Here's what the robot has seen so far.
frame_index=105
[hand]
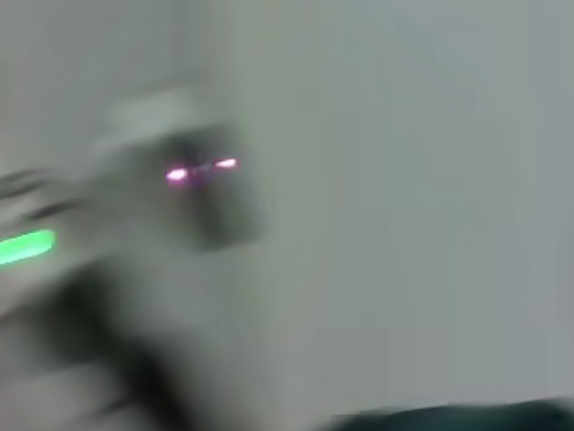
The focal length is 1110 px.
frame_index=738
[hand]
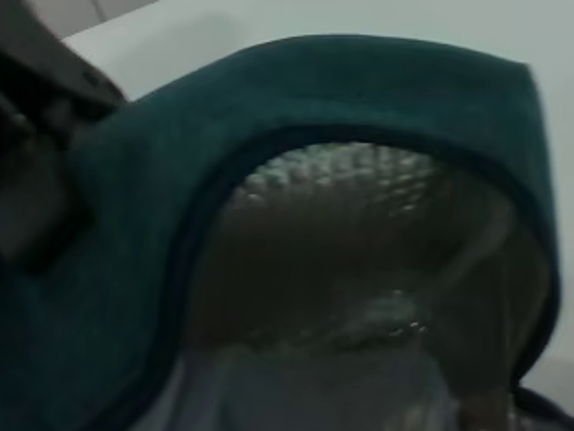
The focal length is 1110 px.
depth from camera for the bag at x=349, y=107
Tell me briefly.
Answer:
Its depth is about 0.22 m.
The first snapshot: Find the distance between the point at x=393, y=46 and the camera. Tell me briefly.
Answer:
Maybe 1.04 m.
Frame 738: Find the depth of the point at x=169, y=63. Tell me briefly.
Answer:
It's about 0.64 m away.
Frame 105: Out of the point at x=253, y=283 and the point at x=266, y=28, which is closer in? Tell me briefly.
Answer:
The nearer one is the point at x=266, y=28.
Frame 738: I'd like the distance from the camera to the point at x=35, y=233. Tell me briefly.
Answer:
0.23 m.
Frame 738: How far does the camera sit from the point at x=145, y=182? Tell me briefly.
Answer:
It's roughly 0.22 m from the lens.
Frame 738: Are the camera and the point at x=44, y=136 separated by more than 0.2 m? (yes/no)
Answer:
Yes
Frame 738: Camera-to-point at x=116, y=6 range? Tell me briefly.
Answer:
The depth is 1.55 m.
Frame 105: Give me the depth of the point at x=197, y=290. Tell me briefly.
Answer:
The point at x=197, y=290 sits about 1.55 m away.
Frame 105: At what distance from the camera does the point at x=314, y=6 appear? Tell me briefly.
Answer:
About 1.21 m.
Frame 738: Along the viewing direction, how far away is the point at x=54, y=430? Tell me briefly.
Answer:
I'd estimate 0.21 m.
